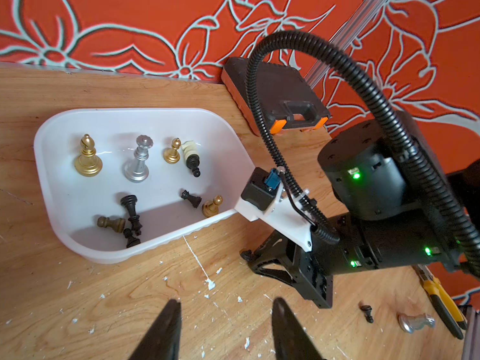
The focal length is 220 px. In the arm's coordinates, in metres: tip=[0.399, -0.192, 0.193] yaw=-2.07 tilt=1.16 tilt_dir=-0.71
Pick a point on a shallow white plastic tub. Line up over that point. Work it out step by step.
Shallow white plastic tub: pixel (79, 198)
Going straight down, the gripper lands at: (151, 338)
Offset right in the image ≈ -0.109 m
Offset up in the image ≈ 0.124 m
Image right, in the arm's axes = (cos(yaw), sin(yaw)) = (cos(-2.07), sin(-2.07)) = (-0.479, -0.878)
Image up, in the arm's axes = (-sin(yaw), cos(yaw)) = (0.878, -0.479)
Move = offset right × image right + offset up × image up = -0.109 × (-0.479, -0.878) + 0.124 × (0.878, -0.479) = (0.161, 0.036) m
Target = tip + move = (0.399, -0.192) + (0.161, 0.036) = (0.560, -0.156) m
Distance to move = √(0.161² + 0.036²) = 0.165 m
Lined up to begin with (within 0.02 m)? 0.165 ≥ 0.02, so no
